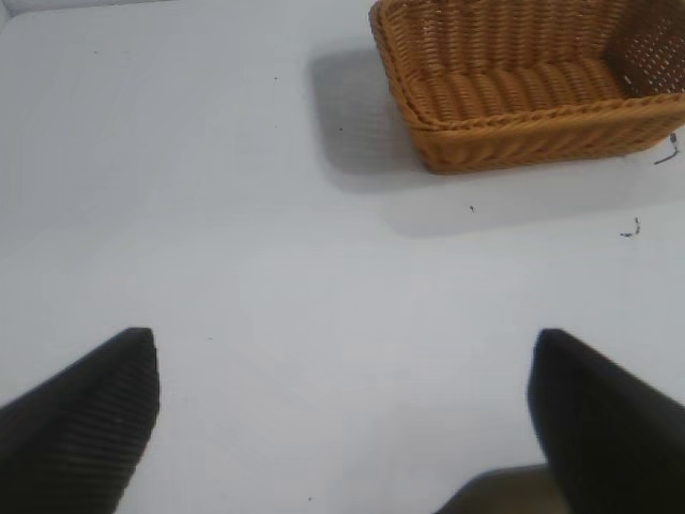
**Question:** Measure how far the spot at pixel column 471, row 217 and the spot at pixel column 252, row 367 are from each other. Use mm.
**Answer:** 197 mm

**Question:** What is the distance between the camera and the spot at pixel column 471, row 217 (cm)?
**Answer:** 42.2 cm

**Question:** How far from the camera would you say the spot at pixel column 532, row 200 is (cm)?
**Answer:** 43.2 cm

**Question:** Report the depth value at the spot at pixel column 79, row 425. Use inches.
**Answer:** 3.6 in

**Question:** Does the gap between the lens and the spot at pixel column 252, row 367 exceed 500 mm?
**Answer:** no

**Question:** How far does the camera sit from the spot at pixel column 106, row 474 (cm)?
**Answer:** 10.1 cm

